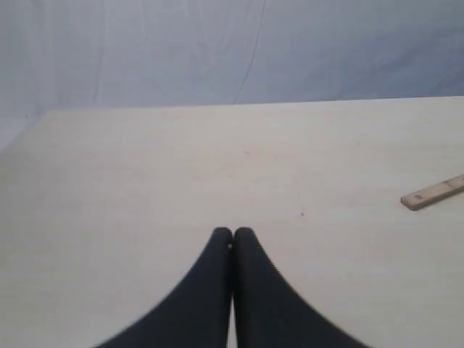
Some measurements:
[request] How far does the stick at (433, 193) sit from the gripper fingertips? Tell me briefly.
[reply] 38.1 cm, roughly.
